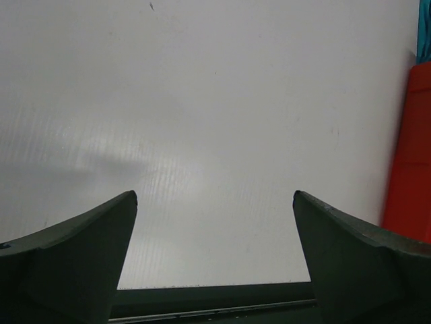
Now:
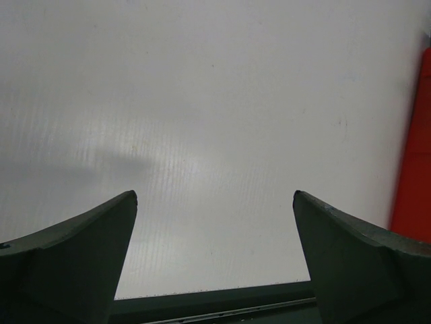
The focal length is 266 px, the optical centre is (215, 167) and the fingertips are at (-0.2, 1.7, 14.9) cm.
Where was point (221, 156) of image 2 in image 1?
[218, 160]
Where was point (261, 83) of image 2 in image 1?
[259, 91]
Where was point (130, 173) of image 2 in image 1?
[126, 174]
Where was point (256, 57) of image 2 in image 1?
[255, 66]
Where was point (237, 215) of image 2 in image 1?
[233, 215]
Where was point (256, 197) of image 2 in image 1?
[252, 199]
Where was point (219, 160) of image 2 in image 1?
[216, 163]
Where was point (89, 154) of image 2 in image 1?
[83, 156]
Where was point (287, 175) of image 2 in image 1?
[282, 179]
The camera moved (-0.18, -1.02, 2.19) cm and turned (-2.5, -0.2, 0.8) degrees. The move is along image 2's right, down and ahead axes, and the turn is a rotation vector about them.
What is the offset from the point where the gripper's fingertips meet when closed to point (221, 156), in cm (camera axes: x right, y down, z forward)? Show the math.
Match in image 1: (218, 160)
Lens distortion: small
With the camera's turn undone = (218, 160) rotated by (2.5, 0.2, -0.8) degrees = (219, 148)
Parallax in y = 148 − 156 = -8 px, too small to triangulate
Estimated depth ≈ 28.1 cm
Right of the camera = (x − centre x) × depth ÷ focal length = (221 − 215) × 28.1 ÷ 266 = 0.6 cm
Down from the camera = (y − centre y) × depth ÷ focal length = (156 − 167) × 28.1 ÷ 266 = -1.2 cm
Offset = (right, down, depth) − fingertips = (0.6, -1.2, 28.1) − (-0.2, 1.7, 14.9) = (0.8, -2.9, 13.2) cm
Is that point where the fingertips would close? no
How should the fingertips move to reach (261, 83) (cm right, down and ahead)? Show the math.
Match in image 1: (259, 91)
Lens distortion: small
With the camera's turn undone = (259, 91) rotated by (2.5, 0.2, -0.8) degrees = (259, 78)
Parallax in y = 78 − 83 = -5 px, too small to triangulate
Estimated depth ≈ 29.8 cm
Right of the camera = (x − centre x) × depth ÷ focal length = (261 − 215) × 29.8 ÷ 266 = 5.2 cm
Down from the camera = (y − centre y) × depth ÷ focal length = (83 − 167) × 29.8 ÷ 266 = -9.4 cm
Offset = (right, down, depth) − fingertips = (5.2, -9.4, 29.8) − (-0.2, 1.7, 14.9) = (5.4, -11.1, 14.9) cm
Is that point where the fingertips would close? no
